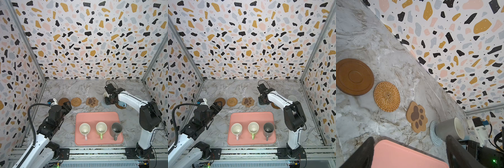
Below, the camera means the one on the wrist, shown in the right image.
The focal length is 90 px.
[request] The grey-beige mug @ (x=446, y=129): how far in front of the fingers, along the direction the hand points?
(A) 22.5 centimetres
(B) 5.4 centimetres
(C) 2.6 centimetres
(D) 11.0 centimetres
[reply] A
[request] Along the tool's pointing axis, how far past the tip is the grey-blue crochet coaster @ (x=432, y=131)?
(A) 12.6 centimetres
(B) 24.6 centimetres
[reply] B
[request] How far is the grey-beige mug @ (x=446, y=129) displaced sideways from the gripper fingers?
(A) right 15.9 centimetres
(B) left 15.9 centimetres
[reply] A
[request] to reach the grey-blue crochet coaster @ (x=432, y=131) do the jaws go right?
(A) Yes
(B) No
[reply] A
